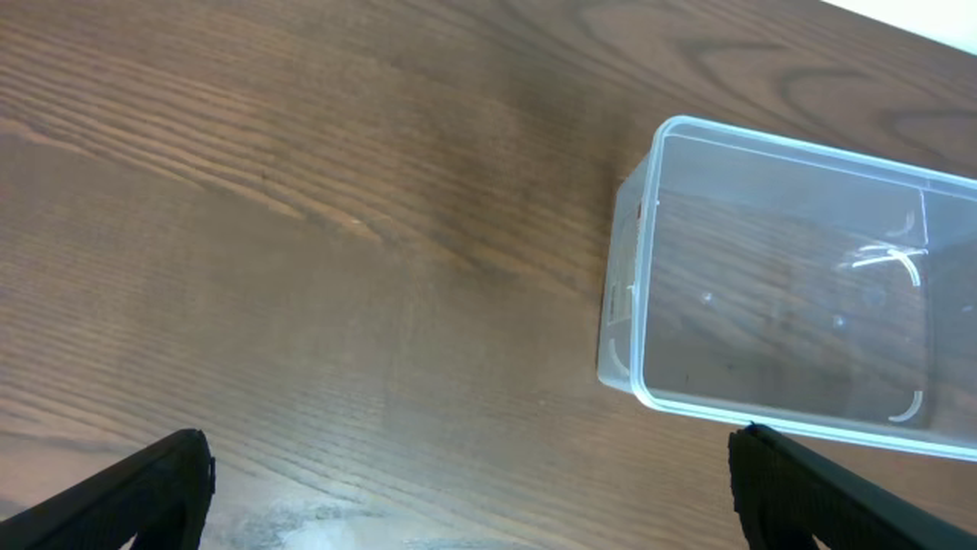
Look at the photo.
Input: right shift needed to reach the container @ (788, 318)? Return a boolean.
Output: true
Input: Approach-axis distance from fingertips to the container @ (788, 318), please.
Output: 28.0 centimetres
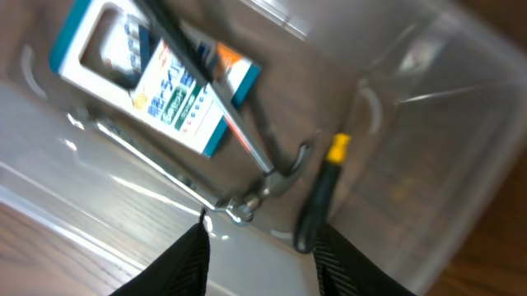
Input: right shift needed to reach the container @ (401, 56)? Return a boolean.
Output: true
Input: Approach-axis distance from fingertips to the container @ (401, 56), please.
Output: 16.2 centimetres
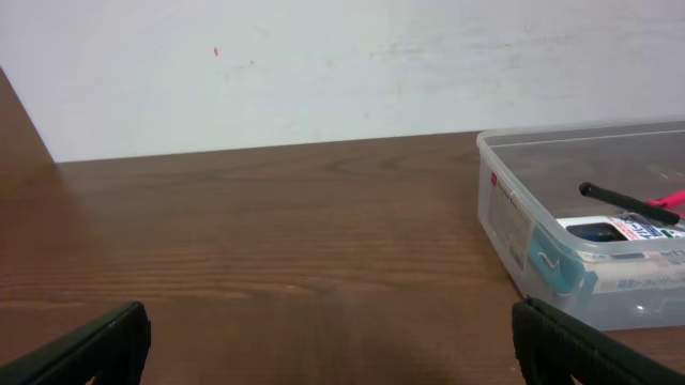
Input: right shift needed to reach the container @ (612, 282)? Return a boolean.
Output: true
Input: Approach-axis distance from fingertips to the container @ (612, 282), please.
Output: 11.0 centimetres
